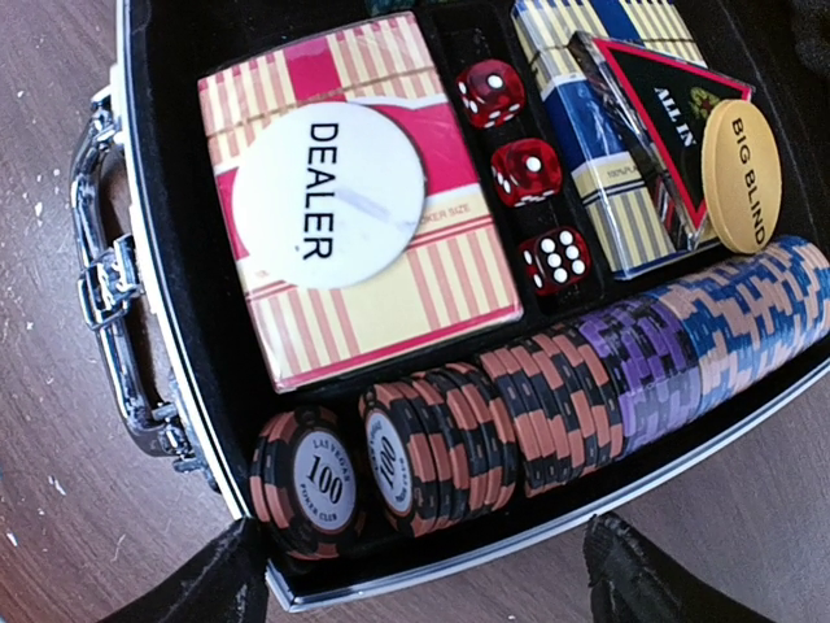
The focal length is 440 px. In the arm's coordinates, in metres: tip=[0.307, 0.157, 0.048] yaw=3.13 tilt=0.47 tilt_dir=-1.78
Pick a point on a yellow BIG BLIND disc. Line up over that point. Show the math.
Yellow BIG BLIND disc: pixel (742, 162)
Where the gripper would land: (428, 542)
Error right in the image ≈ 0.094 m
Error up in the image ≈ 0.095 m
Image right, in the arm's axes = (cos(yaw), sin(yaw)) = (cos(3.13), sin(3.13)) = (-1.000, 0.012)
Image up, in the arm's axes = (-sin(yaw), cos(yaw)) = (-0.012, -1.000)
Move = error right * image right + error up * image up = 0.094 * (-1.000, 0.012) + 0.095 * (-0.012, -1.000) = (-0.095, -0.094) m
New position = tip + move = (0.307, 0.157) + (-0.095, -0.094) = (0.212, 0.063) m
Distance to move = sqrt((-0.095)^2 + (-0.094)^2) = 0.134 m
Lined up already (within 0.02 m)? 0.134 >= 0.02, so no
